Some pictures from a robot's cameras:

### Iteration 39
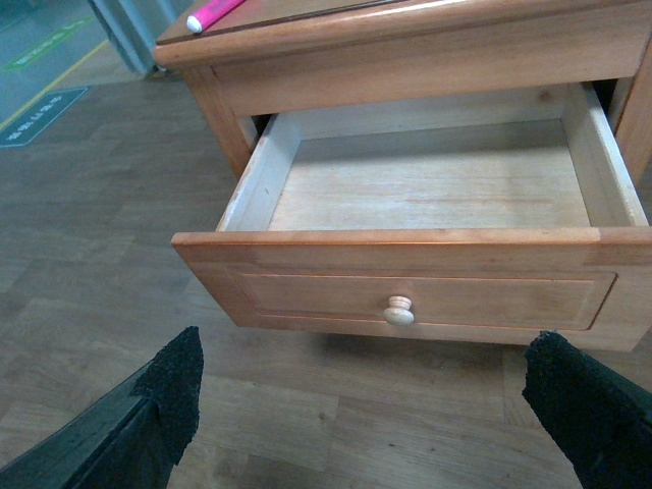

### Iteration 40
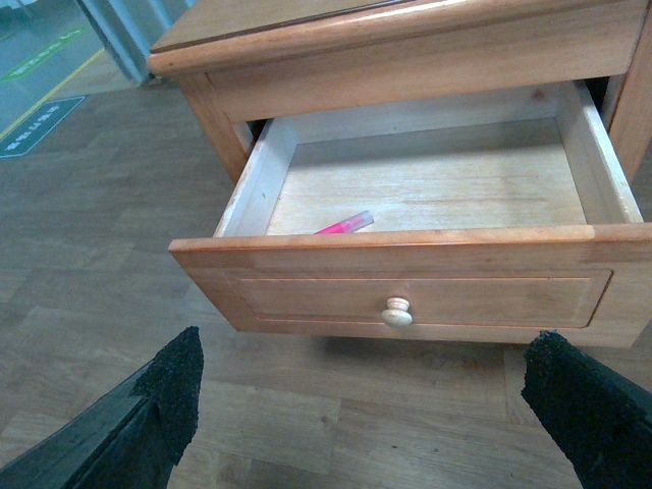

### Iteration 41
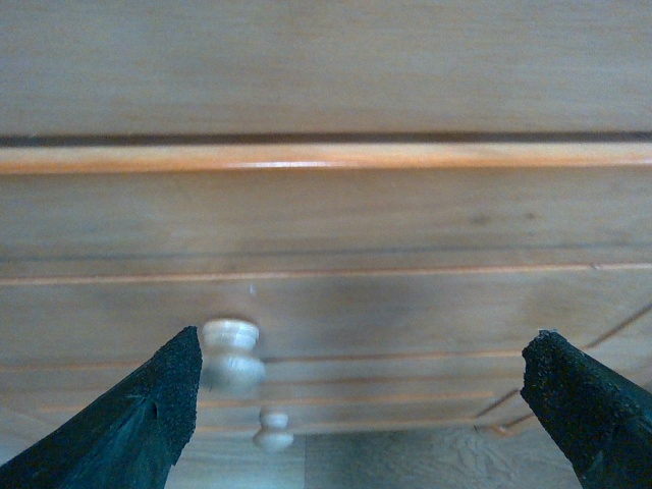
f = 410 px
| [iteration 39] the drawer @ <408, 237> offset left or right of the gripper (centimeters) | 4.6 to the right |
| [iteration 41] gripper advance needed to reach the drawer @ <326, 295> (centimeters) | 2.0 |
